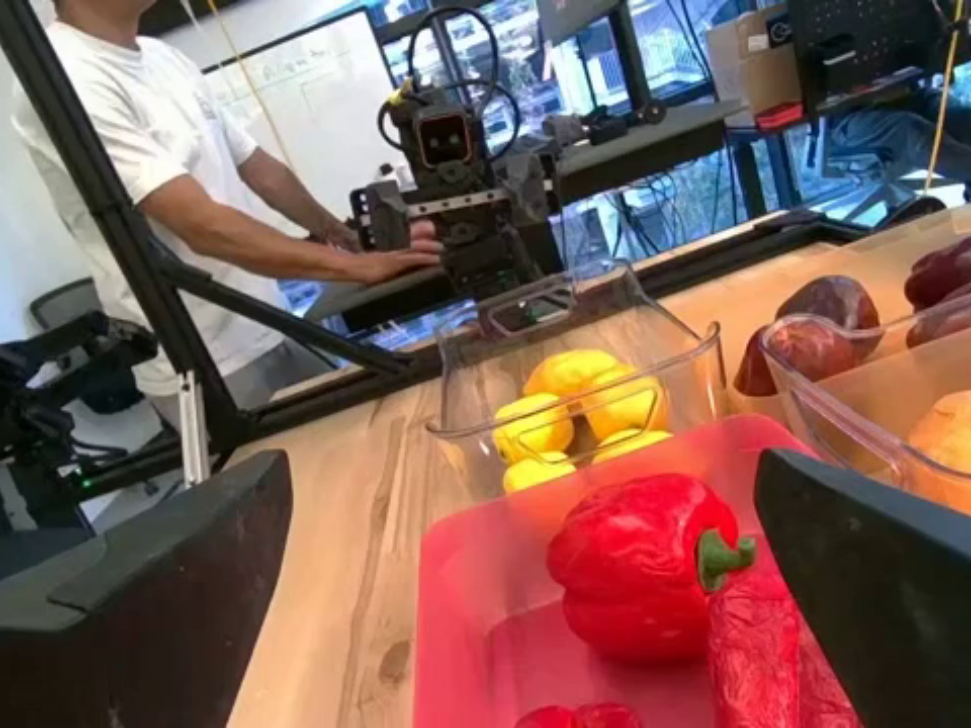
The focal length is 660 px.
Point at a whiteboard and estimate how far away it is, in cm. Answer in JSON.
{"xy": [322, 79], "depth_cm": 306.7}
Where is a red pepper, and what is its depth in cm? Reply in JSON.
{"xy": [646, 536], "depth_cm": 27.4}
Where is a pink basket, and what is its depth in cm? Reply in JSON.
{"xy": [506, 664], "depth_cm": 32.8}
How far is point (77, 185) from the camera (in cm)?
67.5
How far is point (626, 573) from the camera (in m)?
0.273
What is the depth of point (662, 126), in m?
1.096
